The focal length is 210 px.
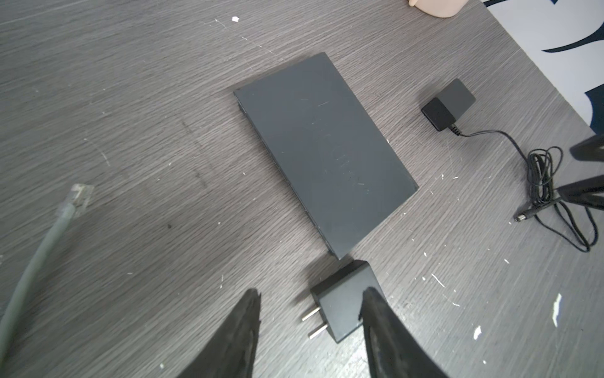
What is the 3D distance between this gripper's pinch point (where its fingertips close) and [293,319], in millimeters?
93

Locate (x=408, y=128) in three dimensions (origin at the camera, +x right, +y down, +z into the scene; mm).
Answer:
(116, -57, 248)

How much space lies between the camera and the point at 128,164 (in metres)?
0.171

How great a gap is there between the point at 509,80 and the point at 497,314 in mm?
309

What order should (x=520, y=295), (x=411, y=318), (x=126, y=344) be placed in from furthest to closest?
(x=520, y=295) > (x=411, y=318) > (x=126, y=344)

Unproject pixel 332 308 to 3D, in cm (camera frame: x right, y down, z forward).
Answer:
(1.7, 8.7, 15.4)

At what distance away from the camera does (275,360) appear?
159mm

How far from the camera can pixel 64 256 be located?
147mm

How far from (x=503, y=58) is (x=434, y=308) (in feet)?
1.206

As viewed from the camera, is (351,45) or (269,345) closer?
(269,345)

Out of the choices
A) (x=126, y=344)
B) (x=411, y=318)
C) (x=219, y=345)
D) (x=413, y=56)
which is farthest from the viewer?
(x=413, y=56)

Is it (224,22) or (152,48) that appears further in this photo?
(224,22)

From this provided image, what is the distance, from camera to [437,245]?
0.217 metres

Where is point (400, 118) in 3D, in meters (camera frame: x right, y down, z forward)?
(0.108, -0.068, 0.249)

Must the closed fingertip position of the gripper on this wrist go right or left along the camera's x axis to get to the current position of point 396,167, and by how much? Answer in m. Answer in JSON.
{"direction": "right", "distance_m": 0.083}

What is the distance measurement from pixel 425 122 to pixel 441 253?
14.1cm

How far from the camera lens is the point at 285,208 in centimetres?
19.1

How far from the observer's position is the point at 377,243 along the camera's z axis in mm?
203

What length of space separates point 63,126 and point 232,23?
176mm

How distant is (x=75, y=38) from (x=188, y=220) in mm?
185

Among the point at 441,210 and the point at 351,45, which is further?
the point at 351,45

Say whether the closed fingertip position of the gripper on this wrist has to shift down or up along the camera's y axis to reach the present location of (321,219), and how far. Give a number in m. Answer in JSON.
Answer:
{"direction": "up", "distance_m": 0.022}

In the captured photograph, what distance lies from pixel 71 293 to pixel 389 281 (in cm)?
24.2

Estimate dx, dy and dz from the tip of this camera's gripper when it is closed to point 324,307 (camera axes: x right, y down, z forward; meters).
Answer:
(0.012, 0.035, 0.059)

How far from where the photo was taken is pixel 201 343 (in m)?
0.152

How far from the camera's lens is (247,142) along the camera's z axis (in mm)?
199

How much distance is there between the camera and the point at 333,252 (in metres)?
0.166
